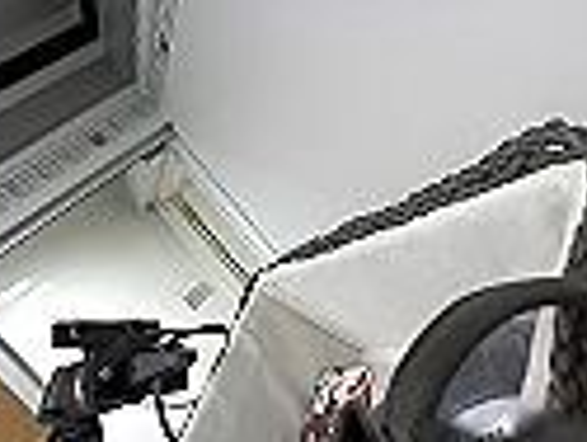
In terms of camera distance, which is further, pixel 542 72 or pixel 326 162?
pixel 326 162

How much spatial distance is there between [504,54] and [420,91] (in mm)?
141

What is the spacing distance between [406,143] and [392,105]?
0.238 feet

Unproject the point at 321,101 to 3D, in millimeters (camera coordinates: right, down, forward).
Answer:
(55, -230, 787)

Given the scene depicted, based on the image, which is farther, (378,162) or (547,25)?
(378,162)

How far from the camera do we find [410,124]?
2.189ft

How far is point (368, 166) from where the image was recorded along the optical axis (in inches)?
32.26

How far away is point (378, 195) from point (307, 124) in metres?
0.210

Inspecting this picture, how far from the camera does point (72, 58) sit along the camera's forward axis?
1380 mm

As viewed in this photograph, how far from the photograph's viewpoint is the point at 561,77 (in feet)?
1.493

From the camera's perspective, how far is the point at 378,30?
594 mm

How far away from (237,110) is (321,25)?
0.412 metres

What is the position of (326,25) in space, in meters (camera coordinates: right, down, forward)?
(0.053, -0.313, 0.658)

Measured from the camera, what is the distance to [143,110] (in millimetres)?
1403

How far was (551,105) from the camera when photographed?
0.482 m

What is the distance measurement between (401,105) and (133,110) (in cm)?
105.1

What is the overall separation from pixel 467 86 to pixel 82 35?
4.402ft

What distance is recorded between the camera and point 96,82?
4.527ft

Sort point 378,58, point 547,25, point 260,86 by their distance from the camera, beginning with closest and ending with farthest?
point 547,25
point 378,58
point 260,86

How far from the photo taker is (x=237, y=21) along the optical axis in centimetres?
81.4

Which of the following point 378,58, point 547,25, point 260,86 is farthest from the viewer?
point 260,86

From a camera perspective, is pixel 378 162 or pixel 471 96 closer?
pixel 471 96

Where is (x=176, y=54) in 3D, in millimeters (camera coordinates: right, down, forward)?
(-298, -426, 1064)
